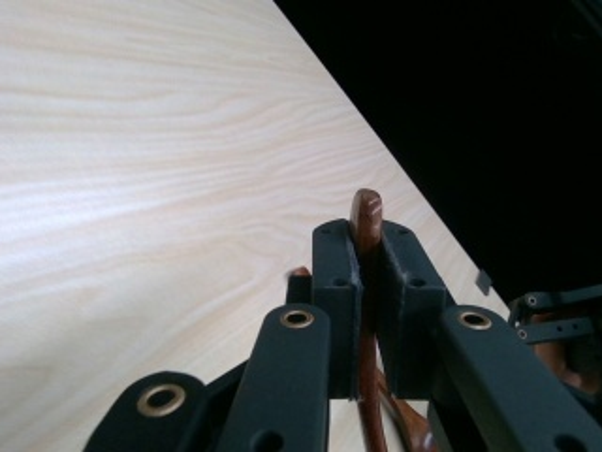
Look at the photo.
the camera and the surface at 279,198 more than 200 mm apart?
Yes.

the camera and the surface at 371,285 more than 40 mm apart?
Yes.

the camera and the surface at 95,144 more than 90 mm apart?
Yes.

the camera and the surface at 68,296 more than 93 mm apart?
Yes.

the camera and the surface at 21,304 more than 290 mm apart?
No.

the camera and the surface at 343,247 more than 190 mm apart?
No.

